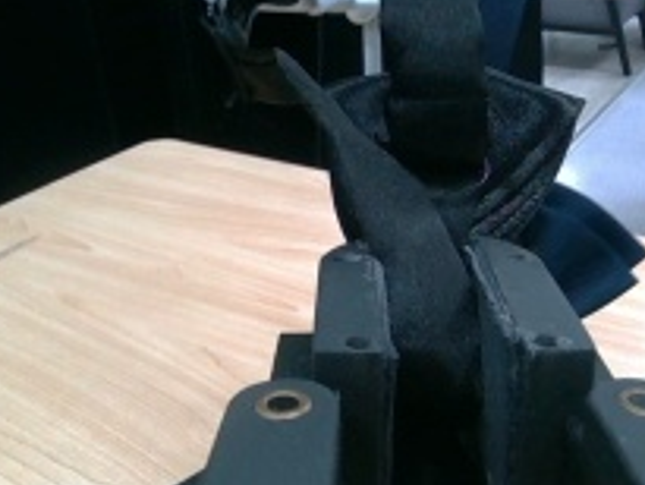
### I'm wondering how far the cloth seen at (429, 171) is from pixel (504, 470). I need it in centimeters. Reply in plain English.
Pixel (504, 470) and the cloth seen at (429, 171) sit about 6.2 cm from each other.

### Please give distance of pixel (55, 136) from pixel (67, 228). I need it in centimeters. Reply in plain English.
The estimated distance from pixel (67, 228) to pixel (55, 136) is 92.3 cm.

### depth from camera for the cloth seen at (429, 171)
I need it in centimeters. Reply in plain English.
The depth of the cloth seen at (429, 171) is 12.5 cm.

### Under 31 cm from the camera, pixel (67, 228)?
No.

